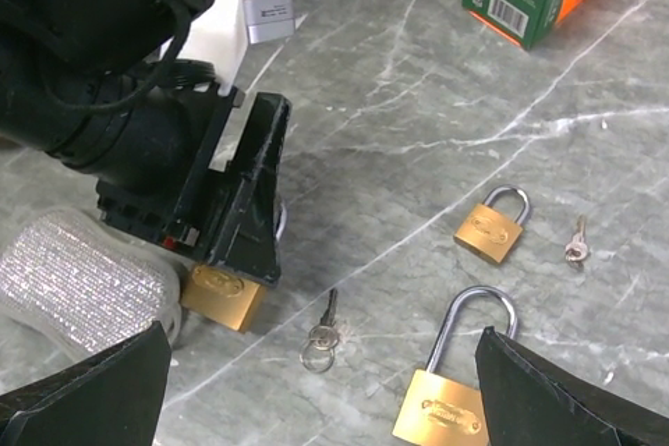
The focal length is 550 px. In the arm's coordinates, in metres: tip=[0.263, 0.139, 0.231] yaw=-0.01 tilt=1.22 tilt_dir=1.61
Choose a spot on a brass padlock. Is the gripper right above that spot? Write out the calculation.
Brass padlock: at (488, 233)
Where the gripper would land: (376, 417)
Offset right in the image ≈ 0.079 m
Offset up in the image ≈ 0.121 m
Image right, in the arm's axes = (cos(yaw), sin(yaw)) = (cos(-0.01), sin(-0.01)) = (1.000, -0.010)
Image up, in the arm's axes = (-sin(yaw), cos(yaw)) = (0.010, 1.000)
Move = offset right · image right + offset up · image up = 0.079 · (1.000, -0.010) + 0.121 · (0.010, 1.000) = (0.080, 0.120) m
Target = tip + move = (0.263, 0.139) + (0.080, 0.120) = (0.343, 0.259) m
Length of the move = √(0.080² + 0.120²) = 0.144 m
Lined up (within 0.02 m)? 0.144 ≥ 0.02, so no
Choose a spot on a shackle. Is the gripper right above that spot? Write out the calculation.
Shackle: at (473, 291)
Where the gripper would land: (376, 417)
Offset right in the image ≈ 0.066 m
Offset up in the image ≈ 0.081 m
Image right, in the arm's axes = (cos(yaw), sin(yaw)) = (cos(-0.01), sin(-0.01)) = (1.000, -0.010)
Image up, in the arm's axes = (-sin(yaw), cos(yaw)) = (0.010, 1.000)
Move = offset right · image right + offset up · image up = 0.066 · (1.000, -0.010) + 0.081 · (0.010, 1.000) = (0.067, 0.080) m
Target = tip + move = (0.263, 0.139) + (0.067, 0.080) = (0.330, 0.219) m
Length of the move = √(0.067² + 0.080²) = 0.104 m
Lined up (within 0.02 m)? 0.104 ≥ 0.02, so no
